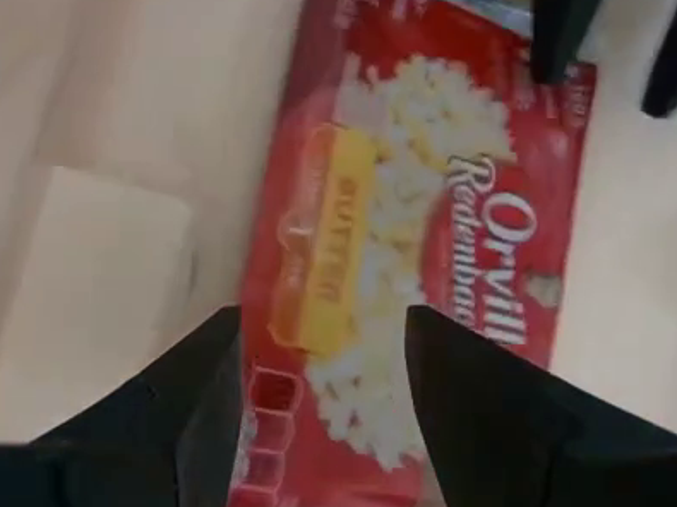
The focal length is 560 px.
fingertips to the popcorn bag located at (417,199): 6.5 cm
